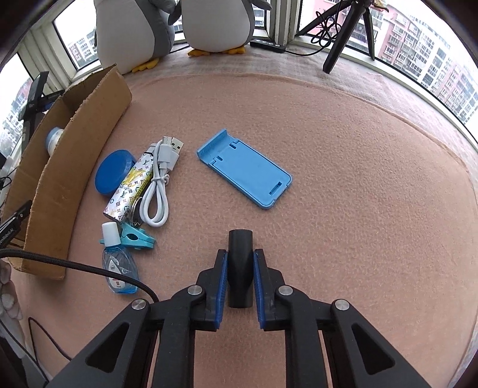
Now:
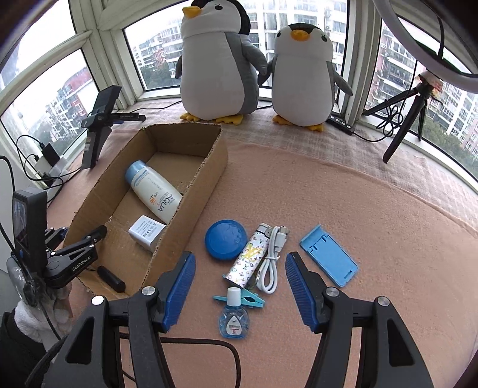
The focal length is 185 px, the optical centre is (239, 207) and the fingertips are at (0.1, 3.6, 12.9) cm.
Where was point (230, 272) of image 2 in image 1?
[108, 204]
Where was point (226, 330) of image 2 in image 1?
[110, 282]
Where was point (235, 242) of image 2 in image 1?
[121, 171]
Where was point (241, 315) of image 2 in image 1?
[119, 259]
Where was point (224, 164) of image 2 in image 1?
[125, 101]
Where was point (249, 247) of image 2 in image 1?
[131, 171]
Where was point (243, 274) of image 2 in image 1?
[120, 203]
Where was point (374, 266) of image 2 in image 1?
[322, 176]
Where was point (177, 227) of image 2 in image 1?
[63, 168]
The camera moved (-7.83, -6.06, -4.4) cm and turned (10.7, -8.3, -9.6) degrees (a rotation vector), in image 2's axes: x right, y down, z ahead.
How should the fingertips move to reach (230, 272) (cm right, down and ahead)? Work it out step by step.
Match in image 1: (108, 204)
Lens distortion: too large to triangulate
Depth by eye ≈ 18.0 cm
Right of the camera ≈ -1.0 cm
Down from the camera ≈ 6.6 cm
From the fingertips = (right, down, depth) - fingertips = (-1.0, 6.6, 18.0) - (0.1, 3.6, 12.9) = (-1.1, 3.0, 5.1) cm
If I closed now, would that point be between the fingertips? no
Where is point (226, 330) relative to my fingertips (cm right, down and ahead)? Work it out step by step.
Match in image 1: (110, 282)
Lens distortion: too large to triangulate
Depth by eye ≈ 15.2 cm
Right of the camera ≈ -1.3 cm
Down from the camera ≈ 12.1 cm
From the fingertips = (right, down, depth) - fingertips = (-1.3, 12.1, 15.2) - (0.1, 3.6, 12.9) = (-1.4, 8.5, 2.3) cm
If I closed now, would that point be between the fingertips? no
